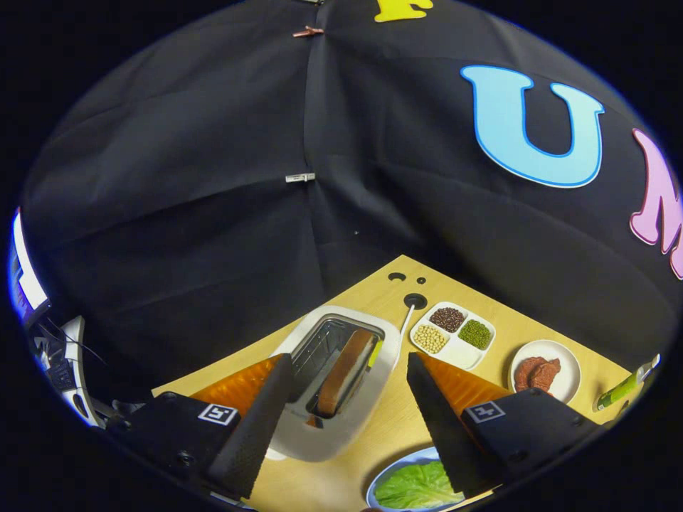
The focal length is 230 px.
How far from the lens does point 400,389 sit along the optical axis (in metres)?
0.309

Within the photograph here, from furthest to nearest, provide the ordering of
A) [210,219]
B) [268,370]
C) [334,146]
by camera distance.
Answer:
1. [334,146]
2. [210,219]
3. [268,370]

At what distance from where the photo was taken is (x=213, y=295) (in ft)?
2.249

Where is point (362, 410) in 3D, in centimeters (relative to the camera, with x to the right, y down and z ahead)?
(1.6, 15.4, 16.0)

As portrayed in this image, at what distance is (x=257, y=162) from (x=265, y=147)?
0.059 meters

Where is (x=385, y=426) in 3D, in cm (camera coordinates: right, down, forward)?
(6.1, 28.7, 25.0)

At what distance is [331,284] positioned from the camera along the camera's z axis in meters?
0.981

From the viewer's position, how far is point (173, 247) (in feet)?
1.794

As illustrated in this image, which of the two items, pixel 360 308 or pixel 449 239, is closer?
pixel 360 308

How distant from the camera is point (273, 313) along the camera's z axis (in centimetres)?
88.1

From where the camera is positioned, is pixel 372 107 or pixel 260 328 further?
pixel 260 328

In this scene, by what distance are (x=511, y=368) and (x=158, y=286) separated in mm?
909

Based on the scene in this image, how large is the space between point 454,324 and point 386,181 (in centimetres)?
48.9

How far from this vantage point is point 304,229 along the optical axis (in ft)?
2.822

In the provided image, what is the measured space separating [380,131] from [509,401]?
70.4cm

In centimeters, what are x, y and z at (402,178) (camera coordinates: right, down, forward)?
(16.8, -25.0, 60.7)

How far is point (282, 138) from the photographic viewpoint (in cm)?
64.6

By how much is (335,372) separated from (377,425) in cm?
21.8

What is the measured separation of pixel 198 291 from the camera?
0.643 m

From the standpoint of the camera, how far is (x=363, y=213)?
30.51 inches

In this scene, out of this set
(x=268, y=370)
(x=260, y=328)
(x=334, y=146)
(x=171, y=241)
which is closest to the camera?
(x=268, y=370)

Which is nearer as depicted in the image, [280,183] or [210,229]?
[210,229]

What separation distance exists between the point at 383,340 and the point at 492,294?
0.466 metres
